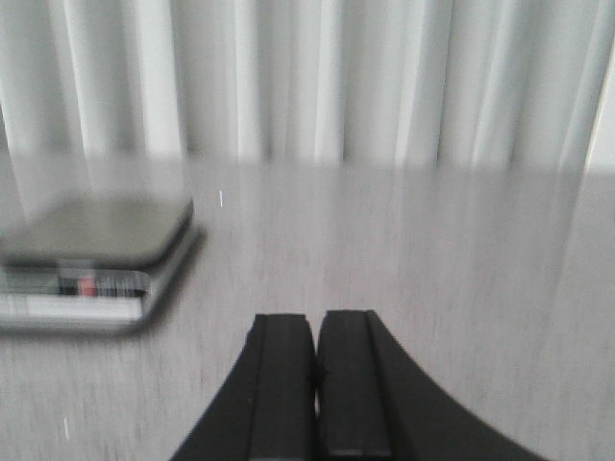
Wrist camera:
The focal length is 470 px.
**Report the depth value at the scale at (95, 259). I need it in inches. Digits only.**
14.7

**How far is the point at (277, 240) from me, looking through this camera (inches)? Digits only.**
19.8

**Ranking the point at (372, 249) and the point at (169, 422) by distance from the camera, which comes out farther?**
point at (372, 249)

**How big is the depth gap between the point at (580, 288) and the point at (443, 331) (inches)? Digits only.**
2.6

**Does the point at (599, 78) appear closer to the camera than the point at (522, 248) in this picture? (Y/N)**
N

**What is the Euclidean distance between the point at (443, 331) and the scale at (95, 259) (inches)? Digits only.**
10.8

